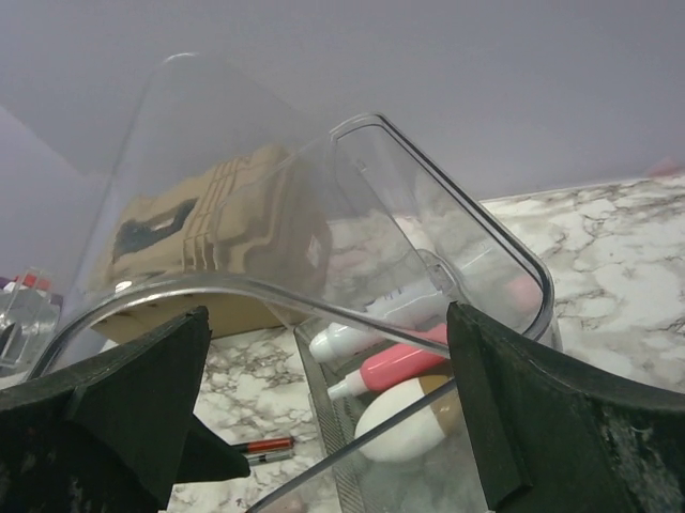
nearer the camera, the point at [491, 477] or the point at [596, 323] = point at [491, 477]
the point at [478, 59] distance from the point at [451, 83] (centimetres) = 4.8
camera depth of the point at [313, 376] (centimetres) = 41.7
